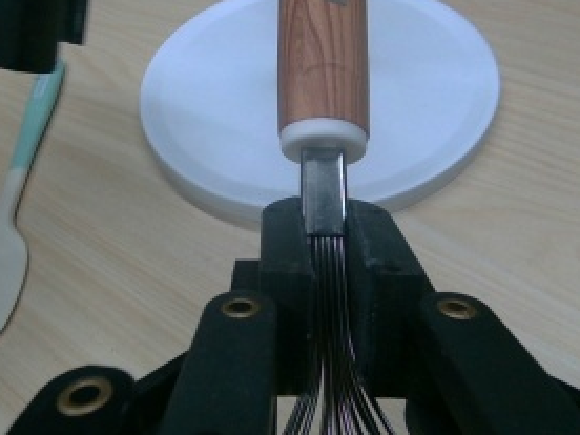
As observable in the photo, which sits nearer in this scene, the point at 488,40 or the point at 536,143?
the point at 536,143

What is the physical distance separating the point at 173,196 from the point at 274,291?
0.568 feet

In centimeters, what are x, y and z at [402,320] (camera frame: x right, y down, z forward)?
(1.9, 1.7, 7.6)

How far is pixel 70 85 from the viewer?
0.301 m

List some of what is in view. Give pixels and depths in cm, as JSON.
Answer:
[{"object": "whisk", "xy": [322, 83], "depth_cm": 9.5}]

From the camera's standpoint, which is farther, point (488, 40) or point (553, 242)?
point (488, 40)

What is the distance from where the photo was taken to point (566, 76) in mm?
266

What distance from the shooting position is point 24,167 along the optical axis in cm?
25.7

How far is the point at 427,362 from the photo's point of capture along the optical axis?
6.7 centimetres

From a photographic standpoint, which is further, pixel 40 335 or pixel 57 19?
pixel 40 335

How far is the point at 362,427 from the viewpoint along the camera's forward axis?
0.082m

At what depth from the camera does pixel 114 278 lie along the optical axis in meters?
0.213

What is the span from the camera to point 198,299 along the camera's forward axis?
0.667 ft

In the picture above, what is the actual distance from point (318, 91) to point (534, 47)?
0.251 m

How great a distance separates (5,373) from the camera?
7.51 inches

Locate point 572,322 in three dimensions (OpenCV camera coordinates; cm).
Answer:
(11.3, 4.2, 18.4)

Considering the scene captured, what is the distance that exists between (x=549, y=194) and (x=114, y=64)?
27.9 centimetres
